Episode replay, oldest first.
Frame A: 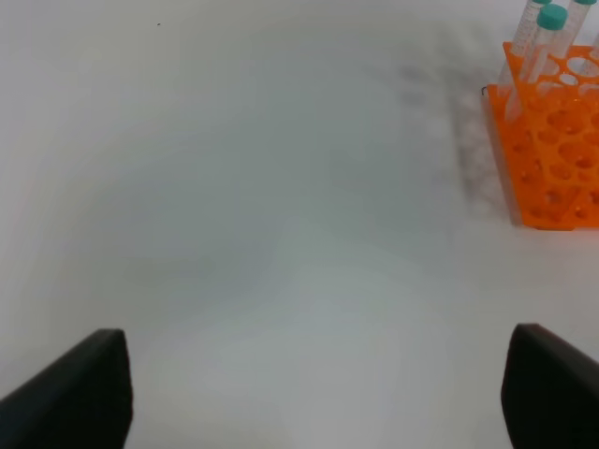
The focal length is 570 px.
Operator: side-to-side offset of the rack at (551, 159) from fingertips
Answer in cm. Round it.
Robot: right: 20
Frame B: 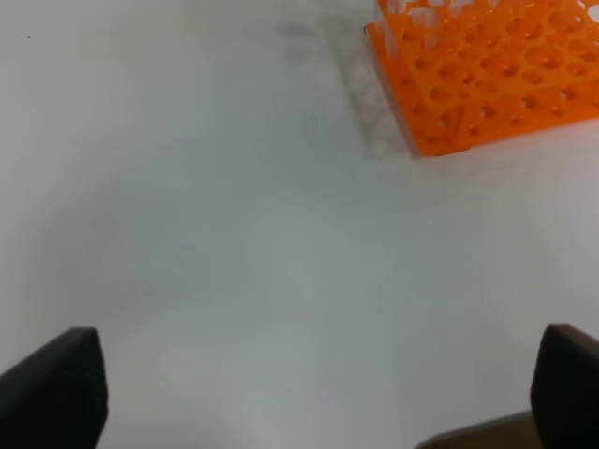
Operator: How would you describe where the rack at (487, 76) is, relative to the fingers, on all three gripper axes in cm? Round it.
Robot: right: 15, up: 1, forward: 37
